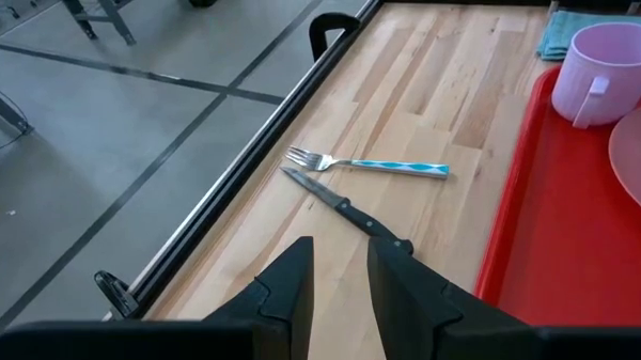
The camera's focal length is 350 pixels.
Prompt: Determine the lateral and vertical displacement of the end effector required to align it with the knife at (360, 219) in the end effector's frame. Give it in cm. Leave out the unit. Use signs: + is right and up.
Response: [+4.2, -10.5]

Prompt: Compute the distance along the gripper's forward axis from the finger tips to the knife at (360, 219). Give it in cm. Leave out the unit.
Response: 26.5

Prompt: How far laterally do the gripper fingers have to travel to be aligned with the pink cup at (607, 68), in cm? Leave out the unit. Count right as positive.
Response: +29.4

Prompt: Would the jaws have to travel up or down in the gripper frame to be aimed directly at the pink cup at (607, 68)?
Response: up

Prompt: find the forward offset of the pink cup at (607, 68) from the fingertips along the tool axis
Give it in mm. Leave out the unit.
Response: 285

